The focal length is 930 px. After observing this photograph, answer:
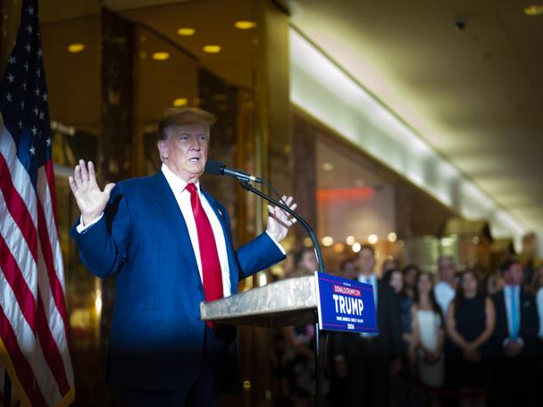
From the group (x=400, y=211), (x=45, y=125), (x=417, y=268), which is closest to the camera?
(x=45, y=125)

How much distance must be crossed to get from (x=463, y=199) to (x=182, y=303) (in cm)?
1575

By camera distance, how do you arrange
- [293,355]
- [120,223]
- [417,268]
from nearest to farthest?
[120,223] → [293,355] → [417,268]

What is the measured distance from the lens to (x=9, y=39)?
568 cm

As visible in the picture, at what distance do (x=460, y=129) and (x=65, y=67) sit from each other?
8.17 m

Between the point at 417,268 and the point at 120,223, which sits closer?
the point at 120,223

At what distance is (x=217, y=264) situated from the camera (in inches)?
128

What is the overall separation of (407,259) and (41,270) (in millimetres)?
10535

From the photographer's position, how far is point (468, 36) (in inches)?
361

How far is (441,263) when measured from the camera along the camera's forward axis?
9295 millimetres

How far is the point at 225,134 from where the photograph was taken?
7883 millimetres

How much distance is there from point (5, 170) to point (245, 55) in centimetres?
402

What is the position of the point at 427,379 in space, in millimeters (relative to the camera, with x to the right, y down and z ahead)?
(1383, 1566, 8244)

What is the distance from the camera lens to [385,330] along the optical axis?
8099 millimetres

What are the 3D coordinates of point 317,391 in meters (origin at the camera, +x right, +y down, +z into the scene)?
(0.14, 0.58, 2.85)

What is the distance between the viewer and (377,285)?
8225mm

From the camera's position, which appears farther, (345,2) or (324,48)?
(324,48)

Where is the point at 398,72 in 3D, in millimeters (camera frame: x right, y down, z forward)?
(1467, -1508, 10712)

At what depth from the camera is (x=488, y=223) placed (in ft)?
61.9

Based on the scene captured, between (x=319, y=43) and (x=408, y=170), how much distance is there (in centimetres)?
502

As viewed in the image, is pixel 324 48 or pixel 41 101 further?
pixel 324 48

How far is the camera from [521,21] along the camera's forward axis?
8648mm

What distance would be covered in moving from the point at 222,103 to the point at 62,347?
3.98 m
